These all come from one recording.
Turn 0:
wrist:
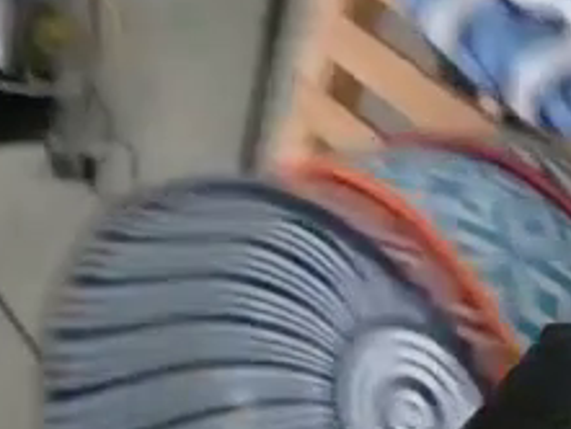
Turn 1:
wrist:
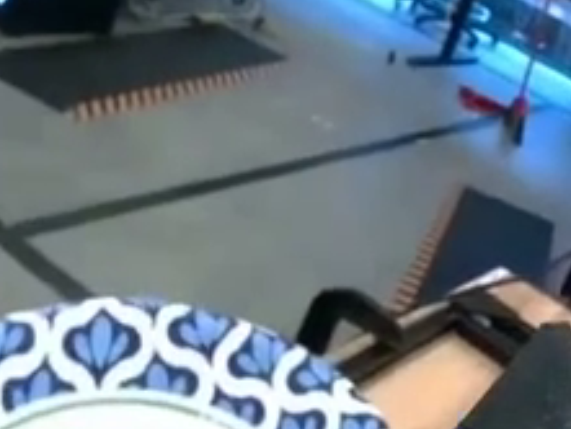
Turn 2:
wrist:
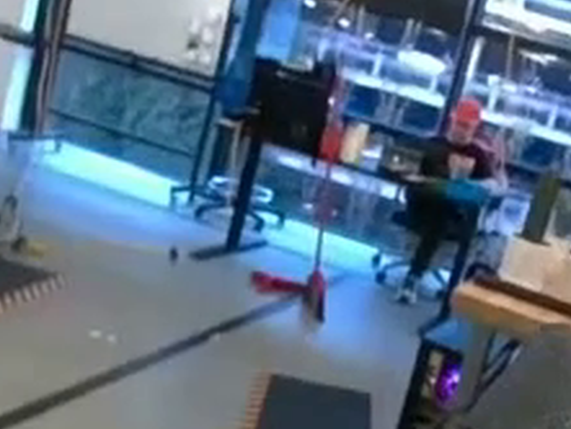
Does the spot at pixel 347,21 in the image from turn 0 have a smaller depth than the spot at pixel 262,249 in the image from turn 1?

Yes.

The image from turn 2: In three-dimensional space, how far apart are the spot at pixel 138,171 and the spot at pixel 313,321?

Approximately 1.9 meters.

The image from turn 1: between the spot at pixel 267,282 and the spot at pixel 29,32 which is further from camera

The spot at pixel 29,32.

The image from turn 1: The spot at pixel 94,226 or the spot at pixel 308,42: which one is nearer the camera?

The spot at pixel 94,226.

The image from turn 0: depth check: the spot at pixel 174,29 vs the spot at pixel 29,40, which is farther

The spot at pixel 29,40.

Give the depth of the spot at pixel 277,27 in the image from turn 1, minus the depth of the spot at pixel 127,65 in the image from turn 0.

2.4 meters.

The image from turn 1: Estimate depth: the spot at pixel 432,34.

Approximately 5.2 meters.

